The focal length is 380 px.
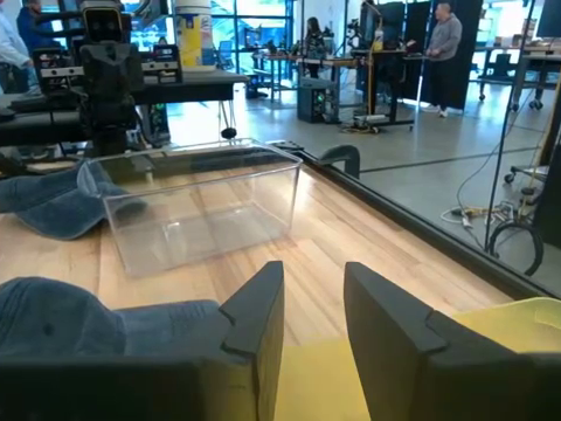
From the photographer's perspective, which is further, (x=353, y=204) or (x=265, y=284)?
(x=353, y=204)

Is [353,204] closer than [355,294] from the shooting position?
No

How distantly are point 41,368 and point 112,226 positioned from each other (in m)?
0.38

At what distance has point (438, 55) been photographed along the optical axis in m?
4.29

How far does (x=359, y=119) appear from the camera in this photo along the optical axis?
460.9cm

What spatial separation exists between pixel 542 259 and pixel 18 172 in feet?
7.54

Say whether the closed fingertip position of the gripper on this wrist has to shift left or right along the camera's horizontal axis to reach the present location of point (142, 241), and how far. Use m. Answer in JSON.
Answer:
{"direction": "left", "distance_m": 0.160}

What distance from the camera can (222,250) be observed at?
1.534ft

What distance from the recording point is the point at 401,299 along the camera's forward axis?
80 mm

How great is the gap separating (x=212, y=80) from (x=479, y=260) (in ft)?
2.89

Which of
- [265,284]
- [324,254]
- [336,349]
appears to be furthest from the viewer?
[324,254]

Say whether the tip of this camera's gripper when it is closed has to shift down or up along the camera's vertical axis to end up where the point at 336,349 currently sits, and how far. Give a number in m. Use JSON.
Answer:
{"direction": "down", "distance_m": 0.099}

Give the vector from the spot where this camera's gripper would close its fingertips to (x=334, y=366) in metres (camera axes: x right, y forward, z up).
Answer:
(0.033, 0.195, -0.107)

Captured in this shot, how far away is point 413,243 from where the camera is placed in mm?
488

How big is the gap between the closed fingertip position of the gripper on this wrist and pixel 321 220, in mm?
443

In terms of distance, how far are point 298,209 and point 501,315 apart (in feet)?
1.15

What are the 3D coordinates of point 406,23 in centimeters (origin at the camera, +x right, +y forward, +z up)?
(145.4, 436.7, 215.5)

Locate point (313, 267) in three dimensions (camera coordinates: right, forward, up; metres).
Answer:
(0.038, 0.438, -0.065)

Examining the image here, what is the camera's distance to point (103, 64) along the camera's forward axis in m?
0.46

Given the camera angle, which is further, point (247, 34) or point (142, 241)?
point (247, 34)

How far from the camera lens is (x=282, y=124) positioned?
16.226 feet

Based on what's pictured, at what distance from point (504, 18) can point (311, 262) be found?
554.5 cm

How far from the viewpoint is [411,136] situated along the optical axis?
454.2cm

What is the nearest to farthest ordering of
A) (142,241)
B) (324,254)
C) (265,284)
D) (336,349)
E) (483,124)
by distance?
1. (265,284)
2. (336,349)
3. (142,241)
4. (324,254)
5. (483,124)

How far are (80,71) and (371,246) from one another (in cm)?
44.5

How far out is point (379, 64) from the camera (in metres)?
4.37

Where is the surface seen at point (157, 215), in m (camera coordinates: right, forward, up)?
(-0.131, 0.405, -0.006)
